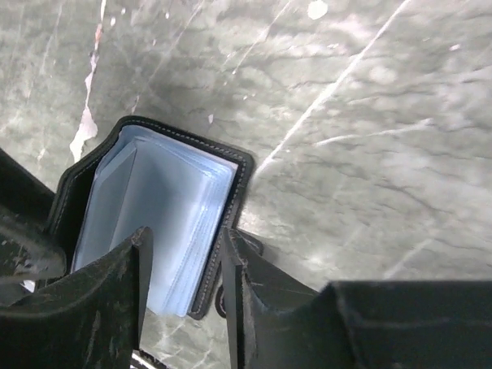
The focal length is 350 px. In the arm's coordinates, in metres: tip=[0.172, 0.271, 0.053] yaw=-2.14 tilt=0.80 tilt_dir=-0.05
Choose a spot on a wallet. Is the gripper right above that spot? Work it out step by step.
Wallet: pixel (161, 179)
Spot straight below the gripper: (225, 215)
Gap right in the picture ~ -0.035 m
Gap up in the picture ~ 0.018 m
Picture right, in the arm's axes = (cos(yaw), sin(yaw)) = (cos(-2.14), sin(-2.14)) = (-0.539, -0.842)
Picture up, in the arm's axes = (-sin(yaw), cos(yaw)) = (0.842, -0.539)
Move = gap right * picture right + gap up * picture up = -0.035 * (-0.539, -0.842) + 0.018 * (0.842, -0.539) = (0.034, 0.020) m
Target = tip + move = (0.172, 0.271) + (0.034, 0.020) = (0.206, 0.291) m
Distance to move = sqrt(0.034**2 + 0.020**2) = 0.039 m
Lined up (within 0.02 m)? 0.039 >= 0.02, so no
